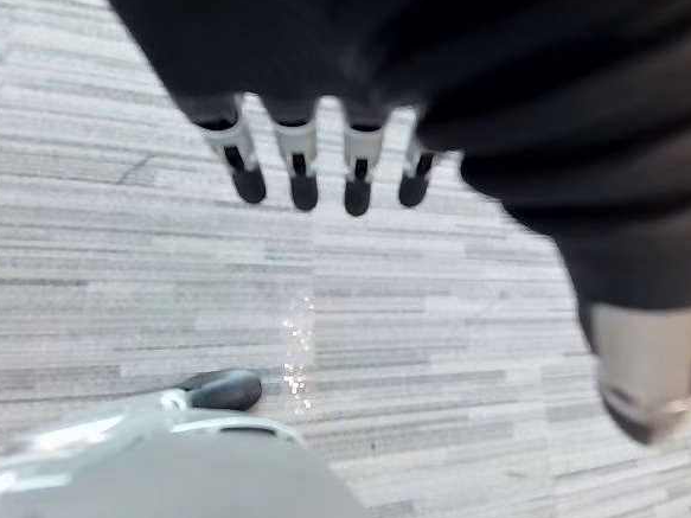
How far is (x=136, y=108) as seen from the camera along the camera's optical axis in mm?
609

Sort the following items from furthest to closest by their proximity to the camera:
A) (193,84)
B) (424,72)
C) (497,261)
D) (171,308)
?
(497,261)
(171,308)
(193,84)
(424,72)

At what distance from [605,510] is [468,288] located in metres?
0.542

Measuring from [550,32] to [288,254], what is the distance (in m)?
0.560

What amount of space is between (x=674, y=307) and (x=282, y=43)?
0.161 meters

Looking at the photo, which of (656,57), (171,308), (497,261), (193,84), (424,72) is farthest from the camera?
(497,261)

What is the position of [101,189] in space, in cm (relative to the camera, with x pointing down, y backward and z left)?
(-10.6, -56.4, 37.3)

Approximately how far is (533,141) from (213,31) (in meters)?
0.102

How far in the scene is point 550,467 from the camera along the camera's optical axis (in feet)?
2.270

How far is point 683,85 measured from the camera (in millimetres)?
85

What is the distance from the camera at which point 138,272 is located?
1.826 feet

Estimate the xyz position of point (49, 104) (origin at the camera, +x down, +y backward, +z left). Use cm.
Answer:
(-23.6, -56.9, 45.4)

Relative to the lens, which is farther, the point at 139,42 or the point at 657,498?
the point at 657,498

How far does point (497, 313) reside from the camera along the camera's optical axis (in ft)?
2.378

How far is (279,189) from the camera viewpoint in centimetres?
64.4

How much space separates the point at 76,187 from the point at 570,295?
0.958 m

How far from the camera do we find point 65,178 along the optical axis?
0.555 meters

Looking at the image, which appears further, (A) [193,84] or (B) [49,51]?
(B) [49,51]

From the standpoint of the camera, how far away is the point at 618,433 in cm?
75.8

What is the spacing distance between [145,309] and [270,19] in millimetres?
545

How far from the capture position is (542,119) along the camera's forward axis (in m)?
0.100

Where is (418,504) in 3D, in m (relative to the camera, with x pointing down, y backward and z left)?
(0.422, -0.603, -0.126)

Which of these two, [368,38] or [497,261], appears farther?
[497,261]
